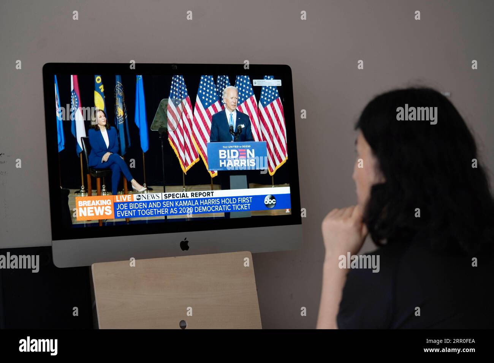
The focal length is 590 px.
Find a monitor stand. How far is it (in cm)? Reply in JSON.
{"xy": [177, 292], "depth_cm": 146.2}
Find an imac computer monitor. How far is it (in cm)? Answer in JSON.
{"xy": [169, 159], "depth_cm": 155.7}
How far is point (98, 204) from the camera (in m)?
1.514
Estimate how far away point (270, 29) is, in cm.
191.8
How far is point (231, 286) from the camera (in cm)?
150.6
